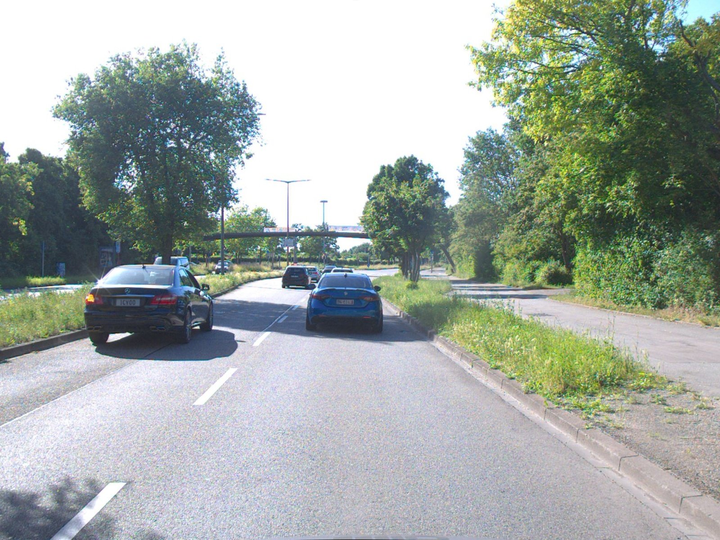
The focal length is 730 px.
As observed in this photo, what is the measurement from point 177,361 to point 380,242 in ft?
199

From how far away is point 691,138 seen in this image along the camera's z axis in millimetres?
20858

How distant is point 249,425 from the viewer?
7092 mm

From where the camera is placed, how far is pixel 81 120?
94.8 ft

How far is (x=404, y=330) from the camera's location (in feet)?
61.8

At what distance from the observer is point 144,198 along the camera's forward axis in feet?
91.2

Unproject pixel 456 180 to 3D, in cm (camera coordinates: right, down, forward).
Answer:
(928, -822, 7025)

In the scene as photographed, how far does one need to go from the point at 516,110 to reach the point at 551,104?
3.33 m

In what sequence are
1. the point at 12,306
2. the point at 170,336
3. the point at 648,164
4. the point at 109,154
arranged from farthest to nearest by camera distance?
1. the point at 109,154
2. the point at 12,306
3. the point at 648,164
4. the point at 170,336

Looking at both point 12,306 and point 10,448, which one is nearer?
point 10,448

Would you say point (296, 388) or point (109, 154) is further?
point (109, 154)

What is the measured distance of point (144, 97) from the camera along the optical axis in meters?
27.5

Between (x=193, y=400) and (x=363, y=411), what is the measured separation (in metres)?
2.04

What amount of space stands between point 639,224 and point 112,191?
62.5 ft

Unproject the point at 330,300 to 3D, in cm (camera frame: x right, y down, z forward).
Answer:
(-69, 68, 1673)

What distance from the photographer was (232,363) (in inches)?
461

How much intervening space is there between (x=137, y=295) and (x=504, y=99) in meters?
13.2

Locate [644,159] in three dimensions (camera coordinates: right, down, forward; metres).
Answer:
(6.99, -2.60, 17.93)

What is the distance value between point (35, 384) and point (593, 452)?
6.87 m

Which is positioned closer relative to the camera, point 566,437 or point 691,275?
point 566,437

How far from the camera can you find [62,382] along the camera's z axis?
30.8 ft

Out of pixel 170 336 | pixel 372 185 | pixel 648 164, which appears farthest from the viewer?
pixel 372 185

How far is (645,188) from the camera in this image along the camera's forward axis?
17262 millimetres
